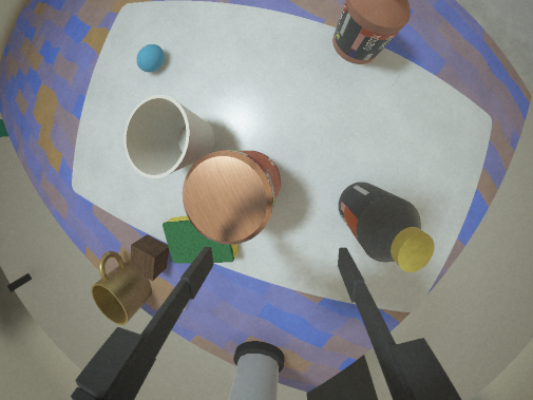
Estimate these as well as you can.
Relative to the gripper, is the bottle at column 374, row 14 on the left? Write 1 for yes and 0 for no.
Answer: 0
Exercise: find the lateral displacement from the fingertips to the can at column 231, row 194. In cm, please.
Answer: 3 to the left
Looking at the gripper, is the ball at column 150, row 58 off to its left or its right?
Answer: left
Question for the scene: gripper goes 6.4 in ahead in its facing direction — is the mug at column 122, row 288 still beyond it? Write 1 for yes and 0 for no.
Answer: 0
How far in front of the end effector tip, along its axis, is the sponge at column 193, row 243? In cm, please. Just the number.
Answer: 10
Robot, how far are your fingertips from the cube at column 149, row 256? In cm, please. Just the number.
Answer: 21
